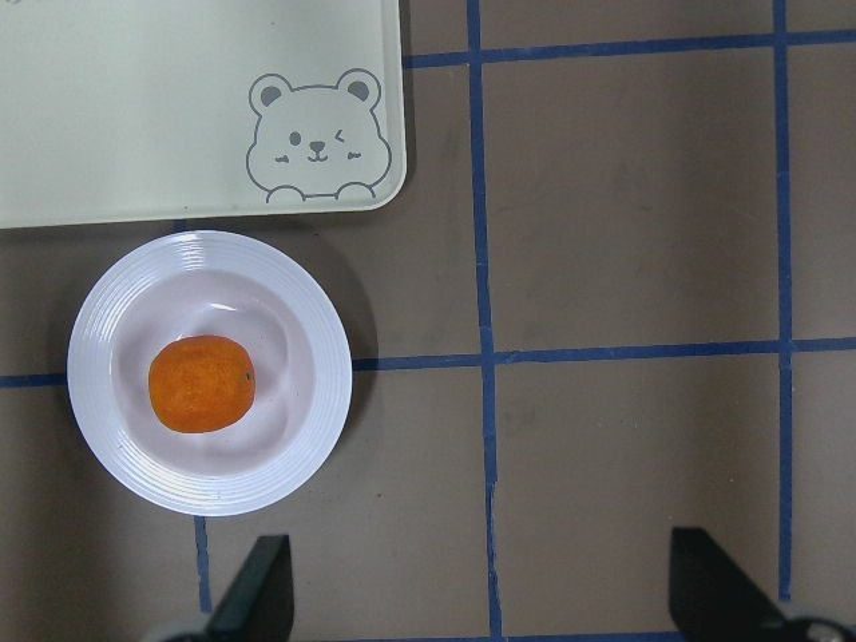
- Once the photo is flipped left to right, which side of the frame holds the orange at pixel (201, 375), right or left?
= right
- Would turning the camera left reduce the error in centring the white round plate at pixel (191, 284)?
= yes
